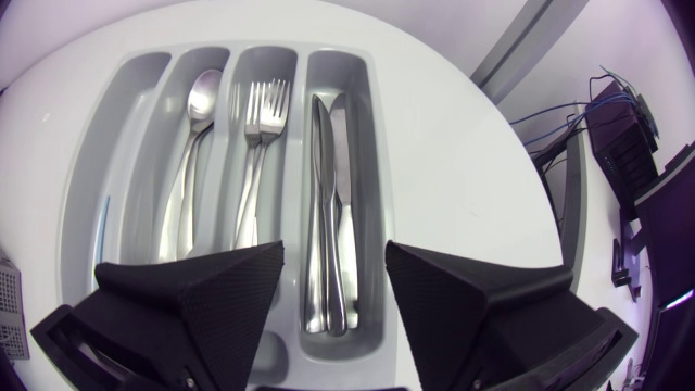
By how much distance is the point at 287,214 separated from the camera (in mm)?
177

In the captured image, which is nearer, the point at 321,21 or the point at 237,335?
the point at 237,335

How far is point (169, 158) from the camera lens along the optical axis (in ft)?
0.63

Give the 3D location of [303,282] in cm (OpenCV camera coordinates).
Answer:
(-2.5, 7.2, 16.7)

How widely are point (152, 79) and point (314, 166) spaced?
21.7cm

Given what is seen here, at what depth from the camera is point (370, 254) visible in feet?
0.55

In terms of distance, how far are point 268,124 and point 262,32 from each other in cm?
18.4

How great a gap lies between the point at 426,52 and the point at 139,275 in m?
0.43

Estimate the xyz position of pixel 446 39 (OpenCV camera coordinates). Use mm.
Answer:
(271, -357, 495)

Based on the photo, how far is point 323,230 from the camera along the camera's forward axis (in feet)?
0.63

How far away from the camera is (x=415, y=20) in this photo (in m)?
0.45

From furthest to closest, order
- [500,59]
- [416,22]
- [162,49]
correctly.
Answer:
[416,22]
[500,59]
[162,49]

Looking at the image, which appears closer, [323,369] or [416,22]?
[323,369]

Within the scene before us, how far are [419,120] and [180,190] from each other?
0.26m

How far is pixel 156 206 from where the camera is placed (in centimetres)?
17.1

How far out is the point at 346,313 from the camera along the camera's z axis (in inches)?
6.59

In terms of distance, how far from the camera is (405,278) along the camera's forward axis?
9.3 centimetres

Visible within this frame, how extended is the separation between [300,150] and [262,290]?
0.13m

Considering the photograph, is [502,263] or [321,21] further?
[321,21]

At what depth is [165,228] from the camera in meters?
0.17

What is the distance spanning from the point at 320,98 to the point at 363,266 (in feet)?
0.57

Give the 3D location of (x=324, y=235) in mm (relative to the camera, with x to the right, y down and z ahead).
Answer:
(-11, 41, 190)

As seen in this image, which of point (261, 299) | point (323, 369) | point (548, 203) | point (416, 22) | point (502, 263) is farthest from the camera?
point (416, 22)
